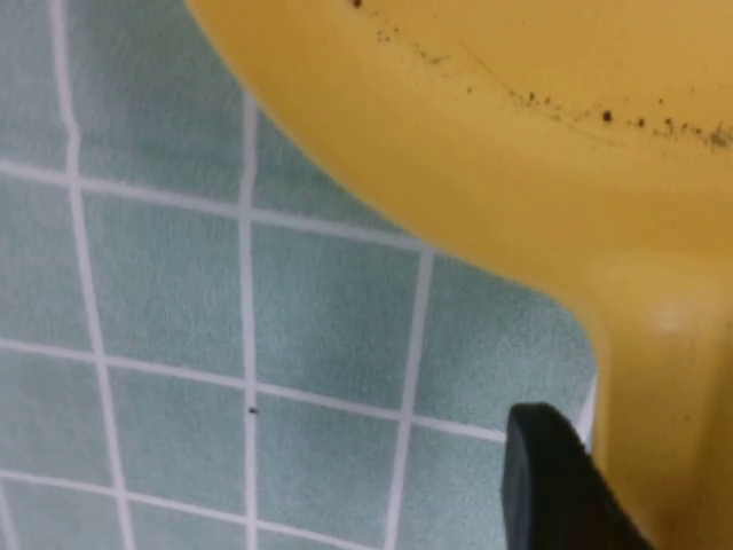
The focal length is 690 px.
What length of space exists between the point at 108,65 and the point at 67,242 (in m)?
0.057

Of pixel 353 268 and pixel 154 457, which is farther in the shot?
pixel 154 457

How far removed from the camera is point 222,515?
0.825ft

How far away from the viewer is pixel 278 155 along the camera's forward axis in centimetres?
17.1

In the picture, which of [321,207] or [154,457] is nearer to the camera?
[321,207]

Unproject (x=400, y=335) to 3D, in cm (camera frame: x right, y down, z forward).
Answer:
(1.0, 1.4, 19.1)

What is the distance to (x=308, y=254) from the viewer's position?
185 mm

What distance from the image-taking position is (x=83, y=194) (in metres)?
0.193

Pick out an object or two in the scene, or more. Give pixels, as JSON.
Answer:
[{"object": "handle", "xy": [676, 435]}]

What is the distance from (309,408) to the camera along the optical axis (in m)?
0.214

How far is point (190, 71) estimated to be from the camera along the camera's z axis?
166 millimetres

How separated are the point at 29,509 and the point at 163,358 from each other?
116 millimetres

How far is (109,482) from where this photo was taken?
0.258 m

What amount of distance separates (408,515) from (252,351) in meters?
0.076

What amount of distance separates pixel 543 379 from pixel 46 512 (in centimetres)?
20.8

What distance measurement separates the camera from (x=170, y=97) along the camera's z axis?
17.2 centimetres

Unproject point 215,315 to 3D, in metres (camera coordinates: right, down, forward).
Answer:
(-0.043, 0.009, 0.204)
